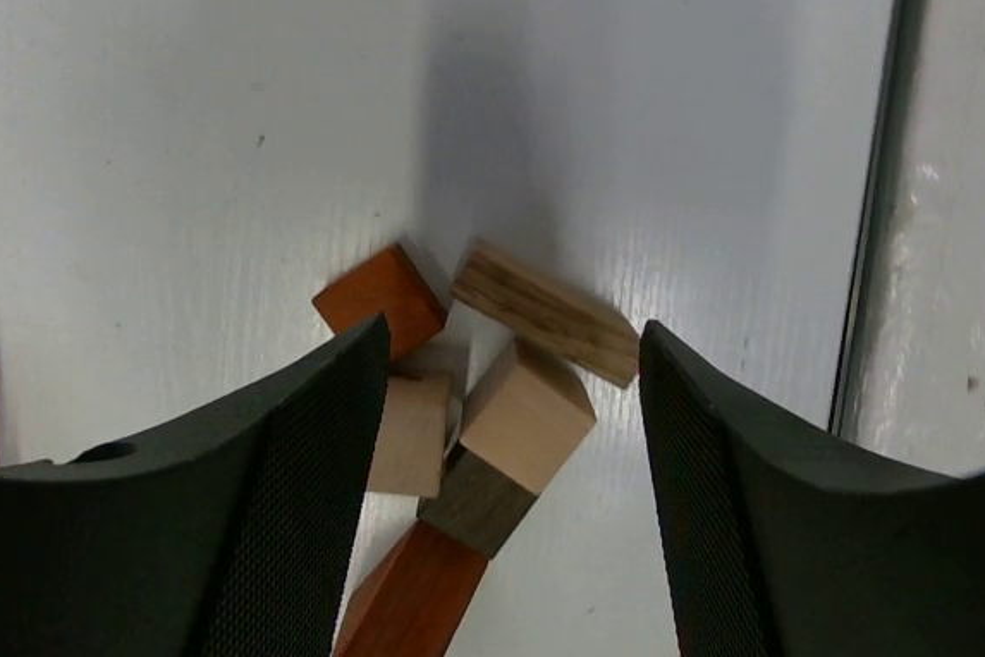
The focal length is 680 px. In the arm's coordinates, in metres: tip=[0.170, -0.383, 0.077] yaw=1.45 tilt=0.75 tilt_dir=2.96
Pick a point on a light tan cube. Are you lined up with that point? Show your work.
Light tan cube: at (530, 415)
Where the gripper would land if lowered vertically: (509, 292)
Offset right in the image ≈ 0.006 m
Offset up in the image ≈ -0.036 m
Image right, in the arm's axes = (cos(yaw), sin(yaw)) = (cos(1.45), sin(1.45)) = (0.121, 0.993)
Image up, in the arm's axes = (-sin(yaw), cos(yaw)) = (-0.993, 0.121)
Move = offset right · image right + offset up · image up = 0.006 · (0.121, 0.993) + (-0.036) · (-0.993, 0.121) = (0.036, 0.002) m
New position = tip + move = (0.170, -0.383) + (0.036, 0.002) = (0.206, -0.381) m
Length of the move = √(0.036² + 0.002²) = 0.036 m
Lined up (within 0.02 m)? 0.036 ≥ 0.02, so no
